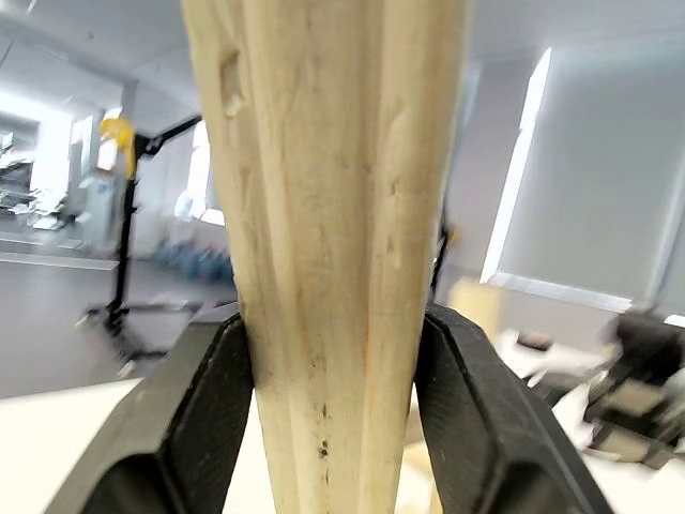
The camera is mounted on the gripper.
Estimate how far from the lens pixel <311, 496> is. 10.1 cm
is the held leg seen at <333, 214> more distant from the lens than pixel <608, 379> no
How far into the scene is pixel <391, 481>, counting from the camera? 9.6 cm
